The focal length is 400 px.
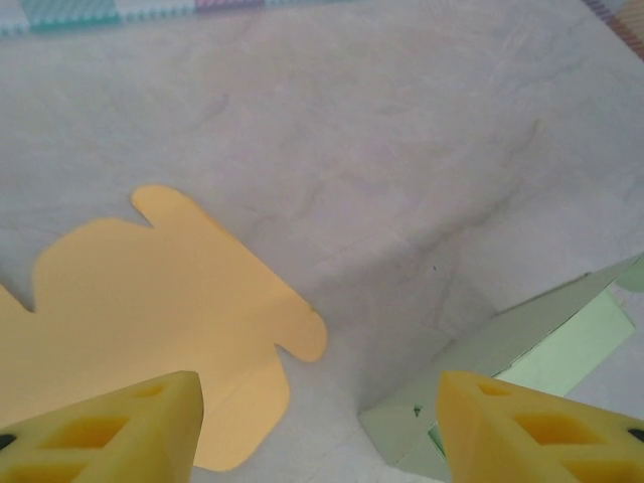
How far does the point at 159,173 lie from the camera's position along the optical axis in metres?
0.348

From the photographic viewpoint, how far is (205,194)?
0.346m

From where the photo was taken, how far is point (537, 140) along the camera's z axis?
17.38 inches

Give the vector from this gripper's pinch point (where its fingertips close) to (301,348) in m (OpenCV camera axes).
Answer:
(-0.012, 0.045, 0.206)

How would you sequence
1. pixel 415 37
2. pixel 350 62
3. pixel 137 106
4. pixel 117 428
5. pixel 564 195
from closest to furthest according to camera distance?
pixel 117 428 → pixel 137 106 → pixel 564 195 → pixel 350 62 → pixel 415 37

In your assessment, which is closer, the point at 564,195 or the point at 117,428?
the point at 117,428

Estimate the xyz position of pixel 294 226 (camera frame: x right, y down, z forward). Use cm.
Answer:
(-1.9, -1.4, 34.5)

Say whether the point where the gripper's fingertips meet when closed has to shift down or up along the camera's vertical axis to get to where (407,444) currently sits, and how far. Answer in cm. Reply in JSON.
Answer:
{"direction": "down", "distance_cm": 7.8}

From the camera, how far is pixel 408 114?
428mm

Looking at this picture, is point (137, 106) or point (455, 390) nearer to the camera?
point (455, 390)

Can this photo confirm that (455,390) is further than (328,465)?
No

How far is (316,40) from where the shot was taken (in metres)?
0.458

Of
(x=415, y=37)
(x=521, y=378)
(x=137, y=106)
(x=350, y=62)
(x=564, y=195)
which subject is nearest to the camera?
(x=521, y=378)

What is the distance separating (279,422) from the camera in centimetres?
27.4

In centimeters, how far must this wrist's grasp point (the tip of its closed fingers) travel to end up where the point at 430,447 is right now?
13.2

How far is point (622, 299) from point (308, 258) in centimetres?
29.5

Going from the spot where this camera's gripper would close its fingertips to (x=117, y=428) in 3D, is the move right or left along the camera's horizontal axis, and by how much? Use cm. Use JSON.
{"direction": "left", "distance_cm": 3.7}

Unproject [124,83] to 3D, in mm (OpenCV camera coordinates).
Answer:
(-190, -158, 388)

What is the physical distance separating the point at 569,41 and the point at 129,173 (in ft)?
1.931

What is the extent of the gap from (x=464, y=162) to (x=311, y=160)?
0.161 m

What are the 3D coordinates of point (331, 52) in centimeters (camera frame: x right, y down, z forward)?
(1.8, -21.9, 45.3)

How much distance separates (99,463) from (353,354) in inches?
10.23

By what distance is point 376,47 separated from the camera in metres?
0.469

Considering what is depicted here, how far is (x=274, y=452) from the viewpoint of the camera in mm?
266

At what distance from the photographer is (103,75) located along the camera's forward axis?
387mm

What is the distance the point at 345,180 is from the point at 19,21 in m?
0.376

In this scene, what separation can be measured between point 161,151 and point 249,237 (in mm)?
118
